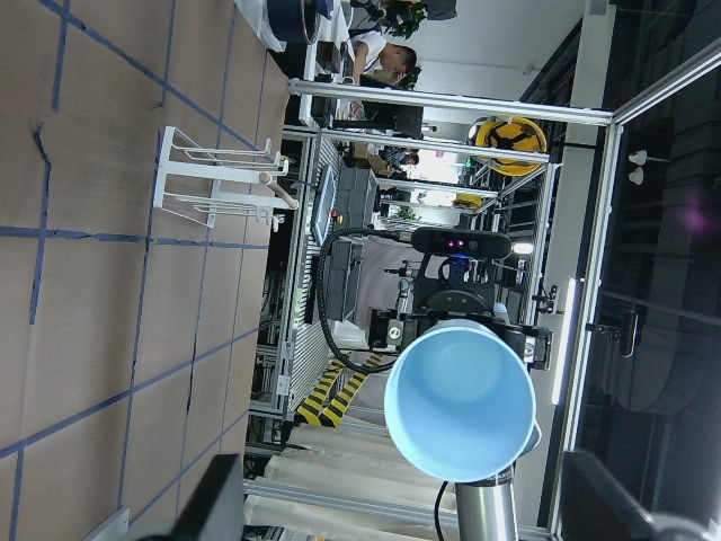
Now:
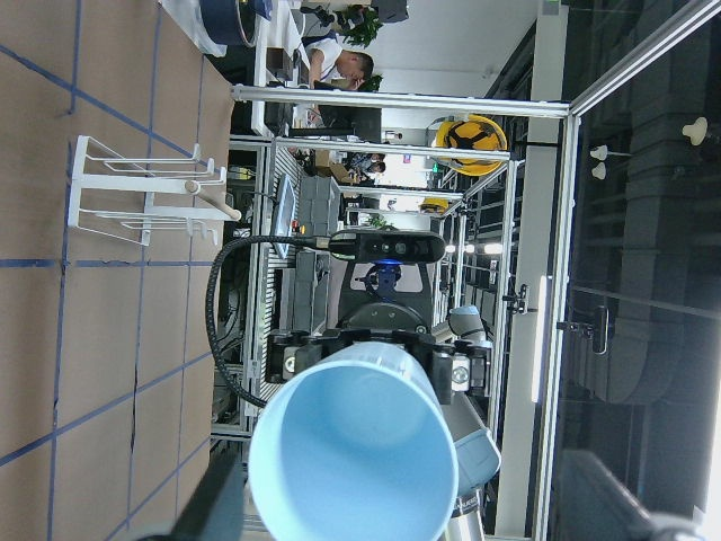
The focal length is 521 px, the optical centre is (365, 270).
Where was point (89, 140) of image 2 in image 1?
[175, 131]
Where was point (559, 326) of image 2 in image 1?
[588, 327]
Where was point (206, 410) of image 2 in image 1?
[248, 384]
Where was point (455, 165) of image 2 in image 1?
[494, 164]
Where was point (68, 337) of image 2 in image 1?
[146, 306]
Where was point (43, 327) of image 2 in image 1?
[129, 296]
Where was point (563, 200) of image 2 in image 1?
[601, 205]
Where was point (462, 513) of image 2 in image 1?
[497, 483]
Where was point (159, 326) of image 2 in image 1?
[215, 302]
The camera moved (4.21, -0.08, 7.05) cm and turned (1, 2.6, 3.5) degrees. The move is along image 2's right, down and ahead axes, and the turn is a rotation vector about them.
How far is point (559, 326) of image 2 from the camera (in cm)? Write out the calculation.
Same point in image 1: (588, 327)
Lens distortion: small
With the camera's turn undone = (588, 327) rotated by (-1, -2.6, -3.5) degrees = (564, 322)
Disparity in x = 564 - 559 = 5 px, too small to triangulate
Depth ≈ 138.9 cm
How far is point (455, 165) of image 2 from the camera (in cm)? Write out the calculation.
Same point in image 1: (494, 164)
Lens distortion: small
With the camera's turn undone = (494, 164) rotated by (-1, -2.6, -3.5) degrees = (462, 168)
Disparity in x = 462 - 455 = 7 px, too small to triangulate
Depth ≈ 205.9 cm
